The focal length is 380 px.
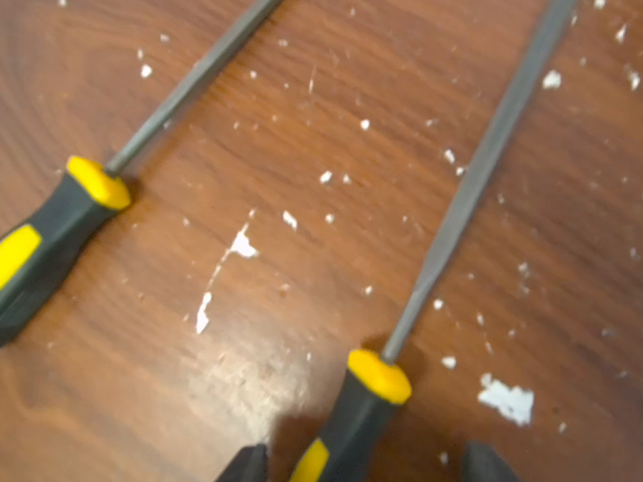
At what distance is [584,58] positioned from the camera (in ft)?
0.356

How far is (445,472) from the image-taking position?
9.7 cm

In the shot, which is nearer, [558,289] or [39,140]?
[558,289]

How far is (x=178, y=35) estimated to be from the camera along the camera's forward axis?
0.130m

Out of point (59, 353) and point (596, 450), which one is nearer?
point (596, 450)

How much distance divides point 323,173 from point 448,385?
6.6 cm

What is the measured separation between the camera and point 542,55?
0.363 ft

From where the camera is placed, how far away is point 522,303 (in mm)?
101

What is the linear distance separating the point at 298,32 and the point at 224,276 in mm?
75

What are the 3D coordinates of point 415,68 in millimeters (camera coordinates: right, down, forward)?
(29, -49, 116)

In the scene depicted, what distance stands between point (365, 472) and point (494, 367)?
42mm

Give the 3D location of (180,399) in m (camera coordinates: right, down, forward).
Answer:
(-0.040, 0.042, 0.111)

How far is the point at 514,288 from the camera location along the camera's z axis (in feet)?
0.334

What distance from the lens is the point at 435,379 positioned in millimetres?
101

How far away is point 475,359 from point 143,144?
0.114 metres

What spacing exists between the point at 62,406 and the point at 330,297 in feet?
0.279

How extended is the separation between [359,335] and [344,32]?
0.087 m

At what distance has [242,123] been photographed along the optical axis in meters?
0.121

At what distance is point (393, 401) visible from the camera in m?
0.093

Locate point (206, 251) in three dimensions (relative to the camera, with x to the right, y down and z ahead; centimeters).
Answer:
(-3.4, 0.3, 11.6)

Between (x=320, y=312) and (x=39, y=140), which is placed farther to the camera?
(x=39, y=140)
